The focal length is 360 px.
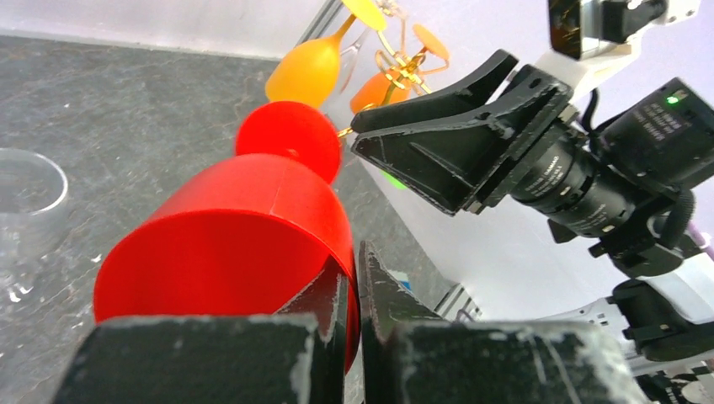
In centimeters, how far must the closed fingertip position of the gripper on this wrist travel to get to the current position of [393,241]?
67.5

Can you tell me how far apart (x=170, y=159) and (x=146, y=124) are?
68mm

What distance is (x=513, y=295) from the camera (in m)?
0.835

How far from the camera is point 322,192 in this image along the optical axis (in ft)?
0.448

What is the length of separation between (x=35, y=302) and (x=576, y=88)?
0.509m

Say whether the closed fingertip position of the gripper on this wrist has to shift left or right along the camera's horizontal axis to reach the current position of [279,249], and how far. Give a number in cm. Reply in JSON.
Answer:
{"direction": "left", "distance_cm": 3.6}

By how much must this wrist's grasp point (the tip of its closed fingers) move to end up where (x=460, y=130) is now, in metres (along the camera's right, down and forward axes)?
(0.061, -0.063, 0.070)

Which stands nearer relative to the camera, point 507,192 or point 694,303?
point 507,192

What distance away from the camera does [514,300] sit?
0.837 meters

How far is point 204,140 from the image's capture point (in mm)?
618

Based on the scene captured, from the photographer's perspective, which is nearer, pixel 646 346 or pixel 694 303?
pixel 694 303

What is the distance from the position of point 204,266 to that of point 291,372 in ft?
0.448

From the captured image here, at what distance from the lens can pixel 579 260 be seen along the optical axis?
2.425 ft

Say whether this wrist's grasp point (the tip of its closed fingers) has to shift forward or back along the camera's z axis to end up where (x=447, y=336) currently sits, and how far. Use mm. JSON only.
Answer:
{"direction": "back", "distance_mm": 117}

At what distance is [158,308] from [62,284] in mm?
353

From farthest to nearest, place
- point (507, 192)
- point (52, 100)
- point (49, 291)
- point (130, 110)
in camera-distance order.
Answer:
point (130, 110), point (52, 100), point (49, 291), point (507, 192)

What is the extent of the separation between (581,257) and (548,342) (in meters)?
0.830

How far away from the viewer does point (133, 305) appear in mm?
126

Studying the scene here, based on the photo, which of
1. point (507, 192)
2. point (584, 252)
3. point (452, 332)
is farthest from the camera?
point (584, 252)

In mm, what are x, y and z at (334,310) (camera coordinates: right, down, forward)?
(-6, 23, 78)

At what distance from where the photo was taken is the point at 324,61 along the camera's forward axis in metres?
0.463

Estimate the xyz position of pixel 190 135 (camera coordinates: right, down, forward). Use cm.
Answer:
(-28.8, -11.4, 60.6)

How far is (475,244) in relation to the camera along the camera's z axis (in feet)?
2.792

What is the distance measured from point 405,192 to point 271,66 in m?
0.448

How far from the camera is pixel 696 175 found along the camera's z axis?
236mm

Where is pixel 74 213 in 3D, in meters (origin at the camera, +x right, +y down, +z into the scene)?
(-0.344, 0.012, 0.430)
